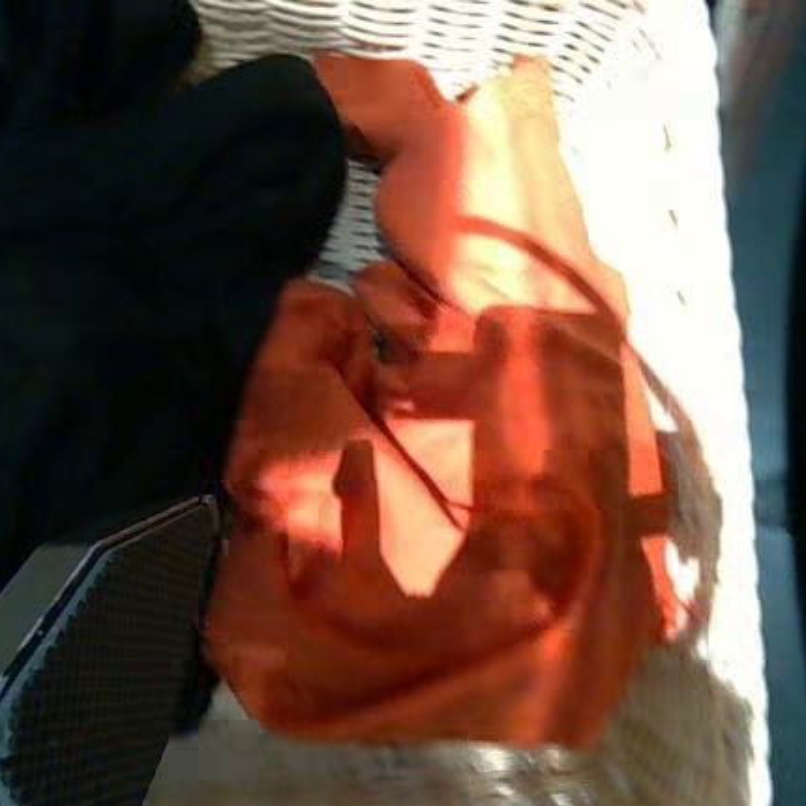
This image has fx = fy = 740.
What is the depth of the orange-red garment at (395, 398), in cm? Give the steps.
Physical size ≈ 13.0 cm
Edge pixels: (246, 395), (645, 405)
Size in pixels = √((645 - 246)² + (405 - 395)²) = 399 px
Depth = focal length × physical size / size in pixels = 740 × 13.0 / 399 = 24.1 cm
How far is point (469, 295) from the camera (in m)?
0.24
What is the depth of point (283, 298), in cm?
23.9
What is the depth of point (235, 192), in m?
0.23
